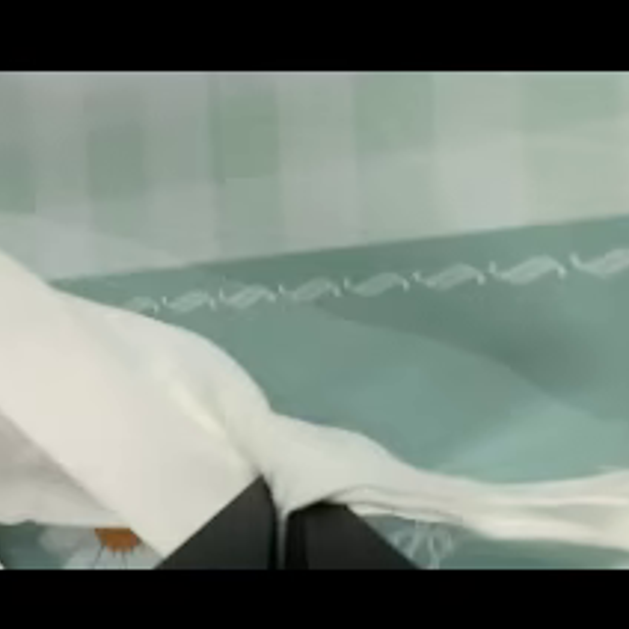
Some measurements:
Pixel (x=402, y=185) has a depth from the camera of 35.5 centimetres.
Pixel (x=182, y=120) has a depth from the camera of 39.0 centimetres.
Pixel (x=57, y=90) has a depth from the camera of 41.2 centimetres.
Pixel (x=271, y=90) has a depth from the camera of 37.6 centimetres.
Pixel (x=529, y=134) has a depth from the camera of 33.8 centimetres.
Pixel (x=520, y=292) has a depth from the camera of 33.5 centimetres.
